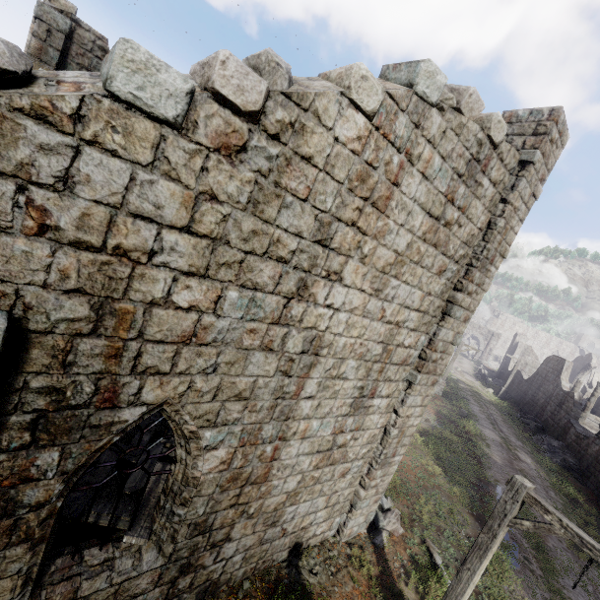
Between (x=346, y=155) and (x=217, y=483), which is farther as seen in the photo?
(x=217, y=483)

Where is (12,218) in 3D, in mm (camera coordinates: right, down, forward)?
(-2475, -704, 2731)

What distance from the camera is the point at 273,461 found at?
634cm

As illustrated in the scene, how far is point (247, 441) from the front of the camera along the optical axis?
5692 mm

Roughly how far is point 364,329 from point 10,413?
17.8 feet

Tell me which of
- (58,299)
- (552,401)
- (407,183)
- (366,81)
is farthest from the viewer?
(552,401)

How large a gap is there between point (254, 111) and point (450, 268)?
5.96 m

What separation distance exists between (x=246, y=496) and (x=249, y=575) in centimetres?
273

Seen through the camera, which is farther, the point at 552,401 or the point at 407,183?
the point at 552,401

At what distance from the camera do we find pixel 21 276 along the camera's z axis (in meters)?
2.92

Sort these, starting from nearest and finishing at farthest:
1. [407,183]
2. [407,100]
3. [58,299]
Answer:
[58,299] → [407,100] → [407,183]

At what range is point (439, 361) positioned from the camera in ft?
28.3

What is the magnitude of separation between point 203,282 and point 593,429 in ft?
125

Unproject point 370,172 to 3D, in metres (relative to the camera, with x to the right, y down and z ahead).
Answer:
(1.13, -2.02, 4.97)

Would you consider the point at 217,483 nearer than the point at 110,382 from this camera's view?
No

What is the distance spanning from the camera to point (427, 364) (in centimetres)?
821

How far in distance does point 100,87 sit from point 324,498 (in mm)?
9092

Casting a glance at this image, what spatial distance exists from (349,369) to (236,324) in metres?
3.12

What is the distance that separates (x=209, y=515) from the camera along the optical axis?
5811 mm

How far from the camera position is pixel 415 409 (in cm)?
879

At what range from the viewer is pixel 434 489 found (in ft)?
43.0

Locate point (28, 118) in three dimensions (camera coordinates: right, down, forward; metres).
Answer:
(-2.20, -1.47, 2.56)

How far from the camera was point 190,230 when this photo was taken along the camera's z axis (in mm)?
3671
